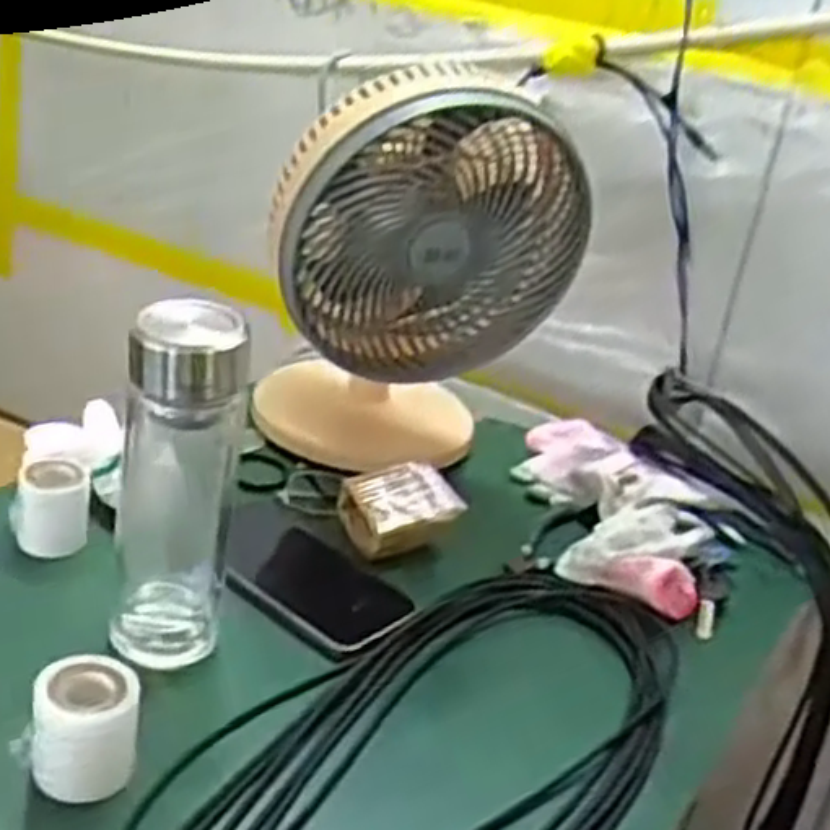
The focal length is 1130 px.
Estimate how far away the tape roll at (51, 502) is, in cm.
75.5
